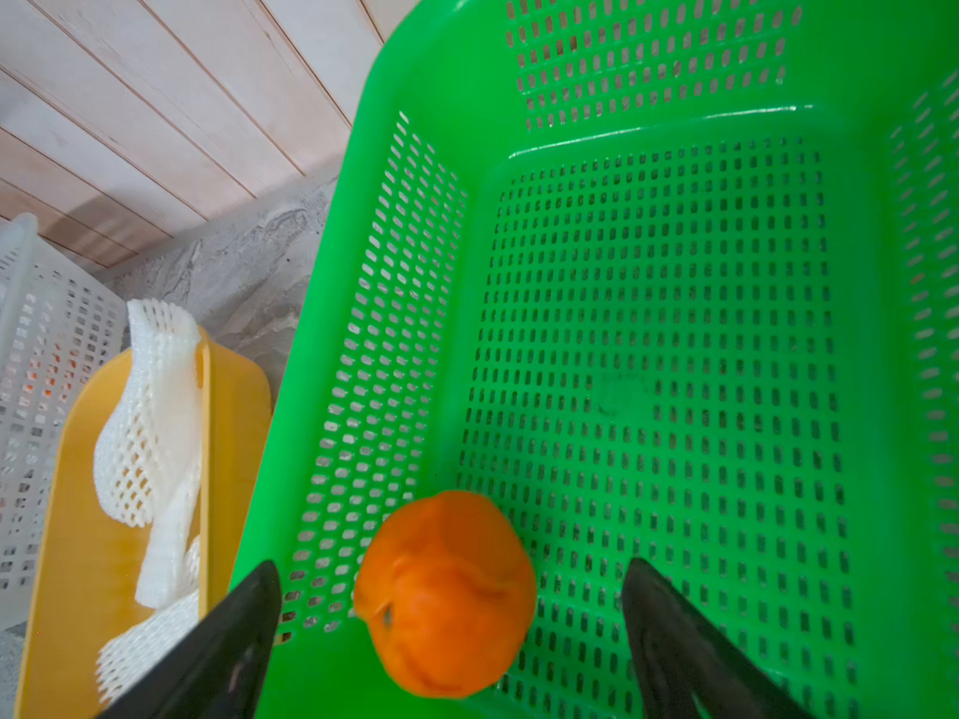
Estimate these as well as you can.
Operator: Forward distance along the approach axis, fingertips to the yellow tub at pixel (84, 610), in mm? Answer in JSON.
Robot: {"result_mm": 110}
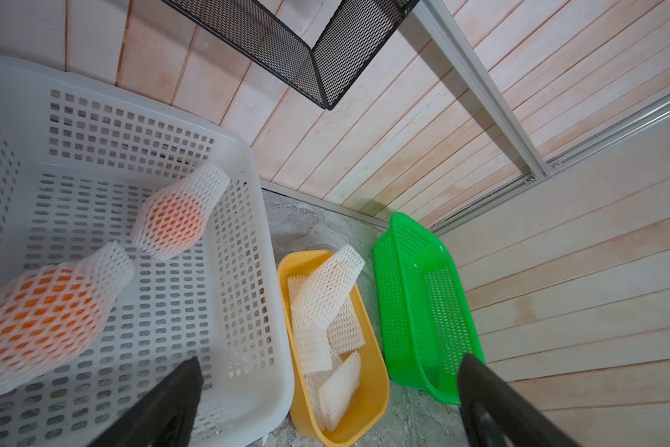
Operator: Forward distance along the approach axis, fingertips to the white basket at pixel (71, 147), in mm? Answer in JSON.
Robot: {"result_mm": 241}
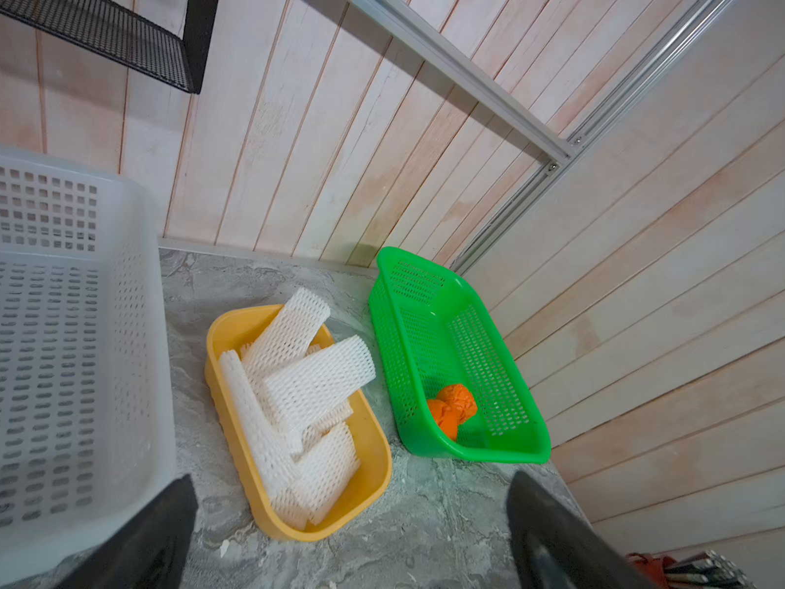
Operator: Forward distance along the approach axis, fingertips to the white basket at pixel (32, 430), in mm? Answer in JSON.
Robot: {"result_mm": 145}
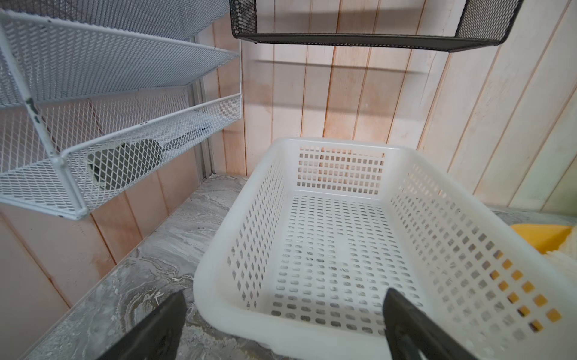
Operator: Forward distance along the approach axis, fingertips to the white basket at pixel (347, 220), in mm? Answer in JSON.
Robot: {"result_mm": 224}
